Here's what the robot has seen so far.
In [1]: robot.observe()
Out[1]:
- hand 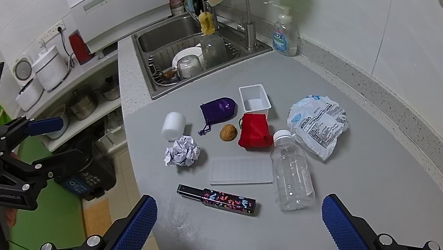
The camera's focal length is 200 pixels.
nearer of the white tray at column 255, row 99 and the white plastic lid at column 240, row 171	the white plastic lid
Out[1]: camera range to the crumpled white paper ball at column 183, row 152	32.5 centimeters
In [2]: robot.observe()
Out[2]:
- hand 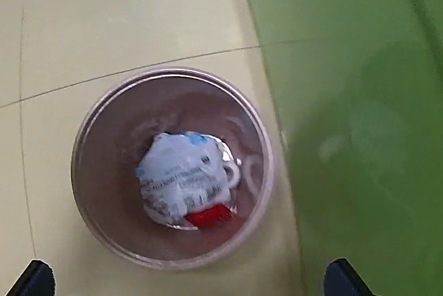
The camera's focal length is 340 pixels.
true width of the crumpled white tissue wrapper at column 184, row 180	12.0 centimeters
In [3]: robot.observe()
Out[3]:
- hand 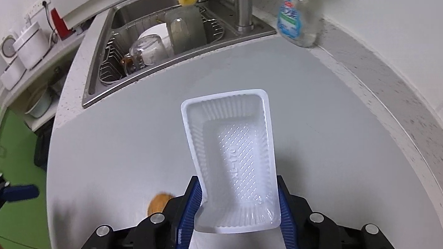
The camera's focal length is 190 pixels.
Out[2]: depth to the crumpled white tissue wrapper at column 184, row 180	45.7 centimeters
